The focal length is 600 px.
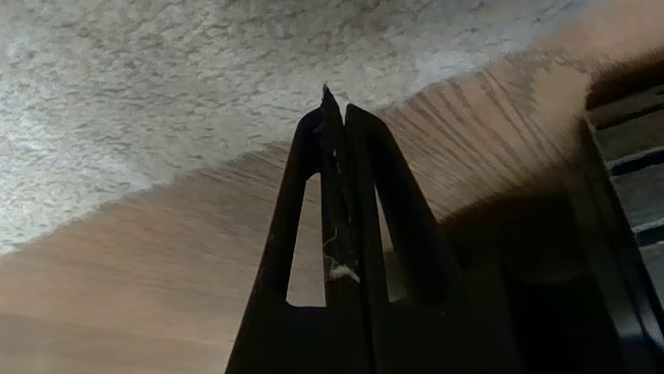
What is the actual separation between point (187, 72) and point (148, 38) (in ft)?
0.076

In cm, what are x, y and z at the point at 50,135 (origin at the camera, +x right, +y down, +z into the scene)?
(-10.9, -2.0, 22.2)

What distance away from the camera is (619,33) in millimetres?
251

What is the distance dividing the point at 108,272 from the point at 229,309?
0.142 metres

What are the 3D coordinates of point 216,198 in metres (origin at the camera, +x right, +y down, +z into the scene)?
(-0.061, 0.006, 0.308)

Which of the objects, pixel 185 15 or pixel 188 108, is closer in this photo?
pixel 185 15

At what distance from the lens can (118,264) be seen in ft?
1.232

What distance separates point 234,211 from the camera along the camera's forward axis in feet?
1.070

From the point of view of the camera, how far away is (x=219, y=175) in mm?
285

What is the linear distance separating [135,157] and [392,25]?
12.1 cm

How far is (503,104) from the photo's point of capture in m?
0.284

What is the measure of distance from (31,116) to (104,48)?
47 millimetres

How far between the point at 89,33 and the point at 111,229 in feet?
0.549

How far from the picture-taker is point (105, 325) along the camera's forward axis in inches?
19.84

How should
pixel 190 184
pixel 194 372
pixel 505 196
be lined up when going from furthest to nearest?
pixel 194 372 → pixel 505 196 → pixel 190 184

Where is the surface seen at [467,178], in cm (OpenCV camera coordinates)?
(7.7, -0.5, 35.1)

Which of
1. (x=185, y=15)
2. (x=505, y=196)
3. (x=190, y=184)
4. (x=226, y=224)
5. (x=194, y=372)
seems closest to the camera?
(x=185, y=15)

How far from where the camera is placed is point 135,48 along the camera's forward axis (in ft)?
0.620

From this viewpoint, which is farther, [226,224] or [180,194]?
[226,224]

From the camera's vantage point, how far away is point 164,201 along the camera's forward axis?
29.8 centimetres

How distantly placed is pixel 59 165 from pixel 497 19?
0.186 m

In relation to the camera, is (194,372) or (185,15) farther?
(194,372)

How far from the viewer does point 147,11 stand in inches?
6.89
